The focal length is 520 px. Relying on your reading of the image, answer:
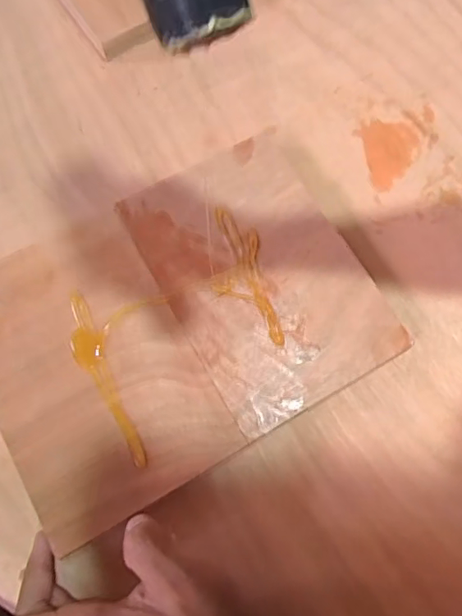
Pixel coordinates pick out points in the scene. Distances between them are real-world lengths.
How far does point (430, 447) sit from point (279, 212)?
0.211 m

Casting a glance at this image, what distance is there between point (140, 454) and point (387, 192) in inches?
11.29

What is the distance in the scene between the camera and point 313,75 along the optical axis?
19.10 inches

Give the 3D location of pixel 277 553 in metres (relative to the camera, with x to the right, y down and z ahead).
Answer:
(0.032, 0.167, 0.353)

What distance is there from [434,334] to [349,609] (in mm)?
205

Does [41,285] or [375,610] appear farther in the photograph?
[41,285]

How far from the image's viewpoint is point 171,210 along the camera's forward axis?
419mm

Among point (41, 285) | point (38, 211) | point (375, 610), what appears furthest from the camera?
point (38, 211)

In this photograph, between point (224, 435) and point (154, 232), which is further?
point (154, 232)

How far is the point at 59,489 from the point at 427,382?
27.2cm

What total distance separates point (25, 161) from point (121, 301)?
0.170 metres

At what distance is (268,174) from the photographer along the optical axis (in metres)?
0.437

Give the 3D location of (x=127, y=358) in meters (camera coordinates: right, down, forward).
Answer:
(-0.073, 0.036, 0.380)

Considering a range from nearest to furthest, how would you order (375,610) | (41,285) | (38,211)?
(375,610) < (41,285) < (38,211)

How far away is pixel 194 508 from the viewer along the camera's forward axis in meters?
0.367

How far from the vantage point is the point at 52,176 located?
458 mm

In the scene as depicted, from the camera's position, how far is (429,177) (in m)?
0.440

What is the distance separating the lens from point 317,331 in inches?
15.07

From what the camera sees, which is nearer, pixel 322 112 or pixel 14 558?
pixel 14 558

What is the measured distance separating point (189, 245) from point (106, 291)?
0.233ft

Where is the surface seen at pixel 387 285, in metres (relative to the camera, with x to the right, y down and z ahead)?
(0.125, -0.018, 0.411)

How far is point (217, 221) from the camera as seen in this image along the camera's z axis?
413mm

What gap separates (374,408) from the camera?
1.253ft
